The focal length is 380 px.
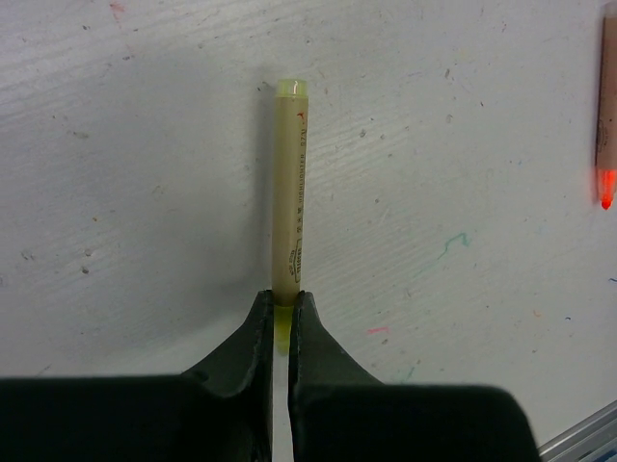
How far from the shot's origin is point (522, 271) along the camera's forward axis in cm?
21.8

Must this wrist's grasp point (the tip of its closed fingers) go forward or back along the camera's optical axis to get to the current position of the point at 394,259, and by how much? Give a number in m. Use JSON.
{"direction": "forward", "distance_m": 0.035}

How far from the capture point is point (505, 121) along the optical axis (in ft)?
0.574

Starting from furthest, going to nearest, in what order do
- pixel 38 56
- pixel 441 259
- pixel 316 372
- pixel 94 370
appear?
pixel 441 259, pixel 94 370, pixel 38 56, pixel 316 372

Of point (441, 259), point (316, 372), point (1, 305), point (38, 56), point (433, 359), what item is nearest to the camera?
point (316, 372)

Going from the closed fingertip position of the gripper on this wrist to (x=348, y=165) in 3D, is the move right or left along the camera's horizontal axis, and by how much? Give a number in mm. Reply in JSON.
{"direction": "right", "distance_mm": 22}

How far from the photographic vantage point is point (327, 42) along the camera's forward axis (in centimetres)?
13.6

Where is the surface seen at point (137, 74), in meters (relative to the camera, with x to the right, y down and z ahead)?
(-0.057, -0.052, 0.120)

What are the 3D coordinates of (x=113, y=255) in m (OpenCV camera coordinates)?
(-0.075, 0.008, 0.139)

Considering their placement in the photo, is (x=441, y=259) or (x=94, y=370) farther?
(x=441, y=259)

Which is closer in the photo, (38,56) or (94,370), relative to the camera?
(38,56)

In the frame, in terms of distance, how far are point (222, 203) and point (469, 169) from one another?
4.55 inches

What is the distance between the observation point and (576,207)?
0.699 ft

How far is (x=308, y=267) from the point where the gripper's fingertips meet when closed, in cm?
2.3

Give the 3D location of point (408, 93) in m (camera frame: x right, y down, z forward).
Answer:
(0.038, -0.058, 0.154)

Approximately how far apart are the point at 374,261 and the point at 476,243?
0.198ft

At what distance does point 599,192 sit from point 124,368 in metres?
0.263

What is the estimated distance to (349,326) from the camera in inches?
7.45

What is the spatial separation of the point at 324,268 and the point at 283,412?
127 mm

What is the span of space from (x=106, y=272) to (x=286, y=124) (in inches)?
3.44

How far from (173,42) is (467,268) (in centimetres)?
17.2

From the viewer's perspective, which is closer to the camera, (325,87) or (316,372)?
(316,372)

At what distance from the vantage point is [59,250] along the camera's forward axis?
0.432 feet

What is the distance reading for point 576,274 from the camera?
0.237 metres

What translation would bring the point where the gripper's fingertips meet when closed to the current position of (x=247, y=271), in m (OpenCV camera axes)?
(-0.020, -0.008, 0.011)

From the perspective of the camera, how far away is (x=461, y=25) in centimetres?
15.0

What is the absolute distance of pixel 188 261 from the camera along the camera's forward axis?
0.149 m
